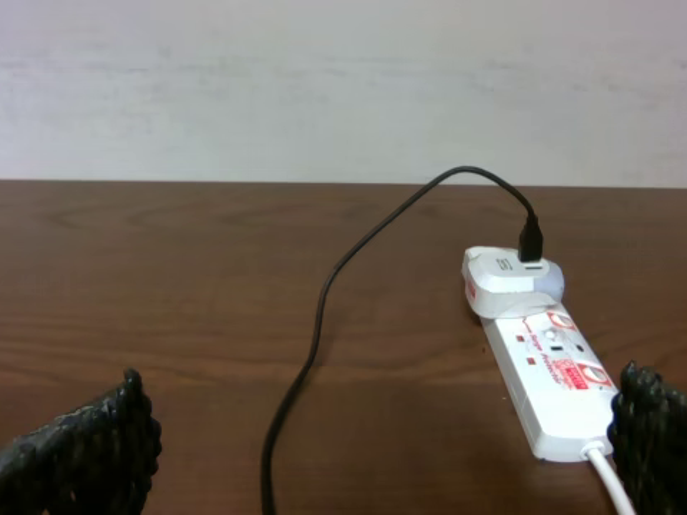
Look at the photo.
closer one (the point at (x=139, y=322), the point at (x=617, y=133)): The point at (x=139, y=322)
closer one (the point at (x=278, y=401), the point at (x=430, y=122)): The point at (x=278, y=401)
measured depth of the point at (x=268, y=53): 542 mm
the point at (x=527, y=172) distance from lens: 614 mm
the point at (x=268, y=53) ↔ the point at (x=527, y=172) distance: 364 mm
